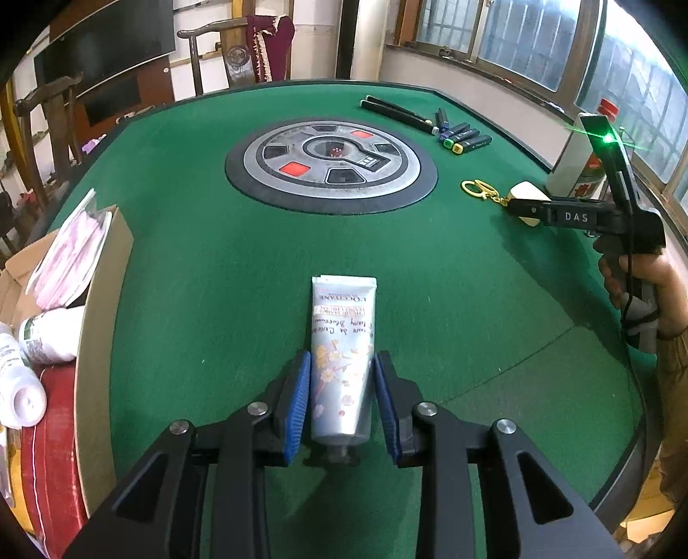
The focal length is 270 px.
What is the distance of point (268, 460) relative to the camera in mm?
65

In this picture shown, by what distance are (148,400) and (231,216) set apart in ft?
0.475

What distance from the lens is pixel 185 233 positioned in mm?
175

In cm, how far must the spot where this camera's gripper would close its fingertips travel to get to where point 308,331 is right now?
2.4

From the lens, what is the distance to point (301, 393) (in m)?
0.094

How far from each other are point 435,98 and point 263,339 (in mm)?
709

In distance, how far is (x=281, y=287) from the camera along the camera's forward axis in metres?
0.155

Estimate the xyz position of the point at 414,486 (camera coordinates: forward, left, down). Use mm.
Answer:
(96, -34, 93)

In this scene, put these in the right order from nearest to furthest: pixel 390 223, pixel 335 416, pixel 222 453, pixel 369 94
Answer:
pixel 222 453 < pixel 335 416 < pixel 390 223 < pixel 369 94

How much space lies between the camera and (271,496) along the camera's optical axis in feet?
0.292

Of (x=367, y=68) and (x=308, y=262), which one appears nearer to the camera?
(x=308, y=262)

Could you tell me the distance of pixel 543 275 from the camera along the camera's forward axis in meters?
0.184

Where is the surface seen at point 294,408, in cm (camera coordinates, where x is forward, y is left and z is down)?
(8.1, 1.6, 4.0)

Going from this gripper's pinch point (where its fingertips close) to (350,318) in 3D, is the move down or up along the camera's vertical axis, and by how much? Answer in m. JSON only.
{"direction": "up", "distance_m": 0.020}

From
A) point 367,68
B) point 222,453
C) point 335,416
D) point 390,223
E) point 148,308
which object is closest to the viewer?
point 222,453

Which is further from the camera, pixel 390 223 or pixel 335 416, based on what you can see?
pixel 390 223

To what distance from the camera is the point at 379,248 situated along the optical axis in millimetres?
180

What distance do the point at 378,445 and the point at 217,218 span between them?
190mm

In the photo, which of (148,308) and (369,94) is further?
(369,94)

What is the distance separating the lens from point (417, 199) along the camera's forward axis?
0.219 meters

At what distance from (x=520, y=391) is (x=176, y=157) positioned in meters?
0.407

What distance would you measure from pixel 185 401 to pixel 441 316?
15.3 centimetres

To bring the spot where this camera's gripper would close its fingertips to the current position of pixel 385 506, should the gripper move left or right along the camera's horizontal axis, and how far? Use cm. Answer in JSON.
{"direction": "right", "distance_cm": 2.0}

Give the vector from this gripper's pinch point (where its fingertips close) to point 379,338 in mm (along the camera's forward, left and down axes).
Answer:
(11, -20, -8)

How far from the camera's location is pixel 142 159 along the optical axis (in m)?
0.253

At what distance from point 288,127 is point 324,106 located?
4.69 inches

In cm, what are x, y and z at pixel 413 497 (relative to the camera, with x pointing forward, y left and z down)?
(9.3, -3.3, 9.8)
